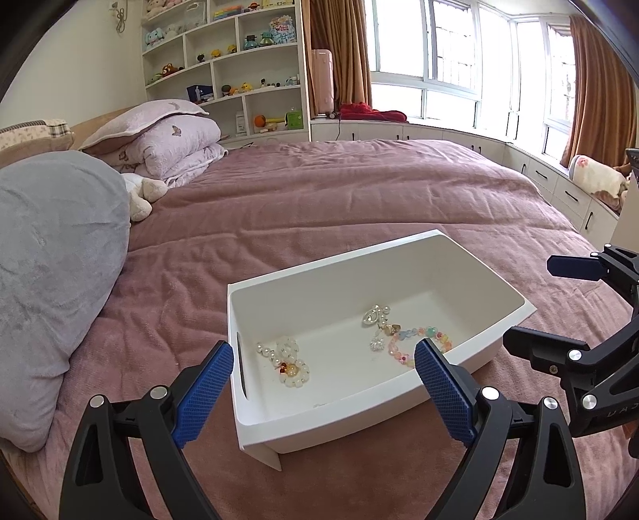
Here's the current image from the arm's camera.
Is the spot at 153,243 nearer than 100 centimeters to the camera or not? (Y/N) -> Y
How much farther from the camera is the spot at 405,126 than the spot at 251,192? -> about 91.4 centimeters
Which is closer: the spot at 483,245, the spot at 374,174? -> the spot at 483,245
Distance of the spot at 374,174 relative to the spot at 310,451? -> about 67.7 centimeters
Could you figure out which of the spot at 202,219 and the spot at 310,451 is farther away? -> the spot at 202,219
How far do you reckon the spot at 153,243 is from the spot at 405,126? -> about 184.2 centimeters
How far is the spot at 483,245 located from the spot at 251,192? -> about 60.2 centimeters
